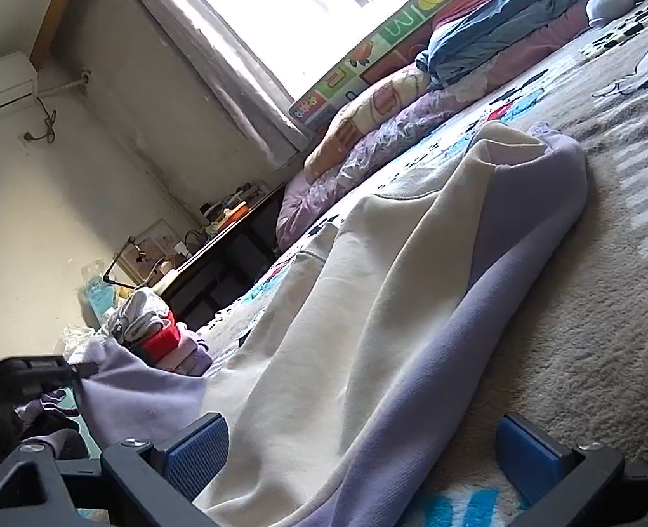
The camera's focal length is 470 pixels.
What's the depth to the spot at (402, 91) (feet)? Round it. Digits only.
4

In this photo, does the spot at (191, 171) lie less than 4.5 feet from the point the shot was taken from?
No.

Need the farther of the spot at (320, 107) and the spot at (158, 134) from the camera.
spot at (158, 134)

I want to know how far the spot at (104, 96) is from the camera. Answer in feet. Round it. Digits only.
8

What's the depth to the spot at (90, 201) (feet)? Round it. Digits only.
7

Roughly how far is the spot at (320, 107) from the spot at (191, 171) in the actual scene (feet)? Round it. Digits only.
3

